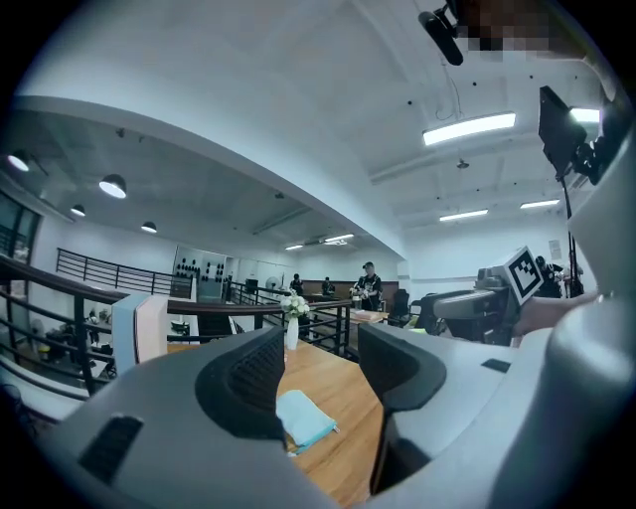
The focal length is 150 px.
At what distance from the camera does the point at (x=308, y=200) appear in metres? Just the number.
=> 1.67
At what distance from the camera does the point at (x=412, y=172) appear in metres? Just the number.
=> 2.47
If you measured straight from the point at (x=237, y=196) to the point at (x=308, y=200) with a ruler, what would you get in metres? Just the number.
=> 3.07
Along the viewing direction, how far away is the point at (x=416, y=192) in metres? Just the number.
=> 3.19
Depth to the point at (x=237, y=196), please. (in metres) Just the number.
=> 3.68
